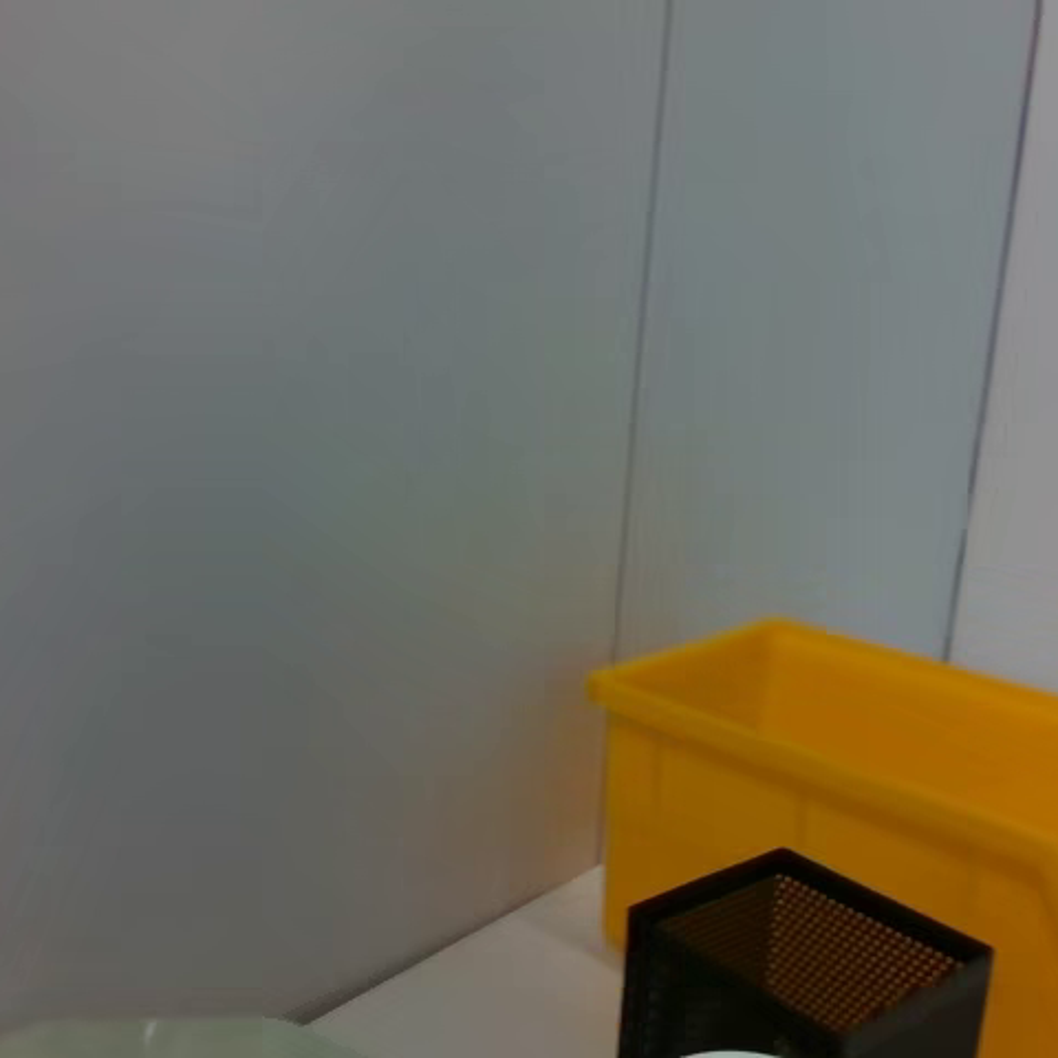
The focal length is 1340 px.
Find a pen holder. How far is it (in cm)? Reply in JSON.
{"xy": [799, 970], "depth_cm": 42.6}
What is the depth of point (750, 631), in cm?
62.2
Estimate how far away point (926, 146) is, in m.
0.759
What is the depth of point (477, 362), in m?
0.514
